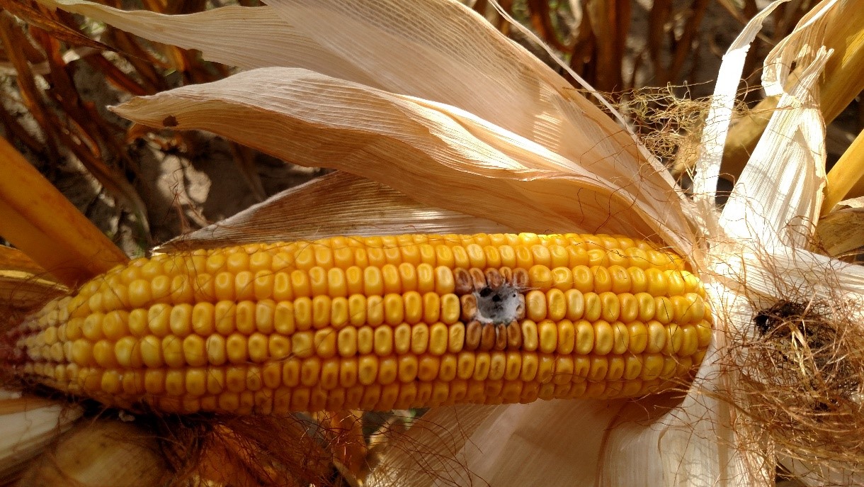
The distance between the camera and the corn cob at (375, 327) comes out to 207 millimeters.
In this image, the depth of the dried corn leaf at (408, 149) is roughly 232 millimeters.
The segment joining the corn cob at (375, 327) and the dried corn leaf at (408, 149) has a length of 54 millimeters.
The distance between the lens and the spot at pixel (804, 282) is 227 millimeters.
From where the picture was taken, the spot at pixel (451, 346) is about 211 millimeters away.
